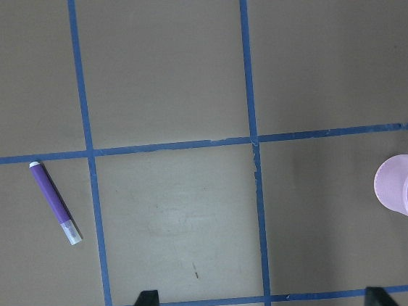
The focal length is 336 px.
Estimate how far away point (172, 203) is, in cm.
49.6
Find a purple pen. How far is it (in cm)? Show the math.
Location: (55, 202)
Endpoints: (33, 162), (76, 243)
Size in pixels = sqrt((76 - 33)**2 + (243 - 162)**2) = 92 px
Real size ~ 13.4 cm
Depth = focal length * real size / size in pixels = 336 * 13.4 / 92 = 48.9 cm
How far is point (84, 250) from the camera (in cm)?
50.7
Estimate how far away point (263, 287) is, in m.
0.504
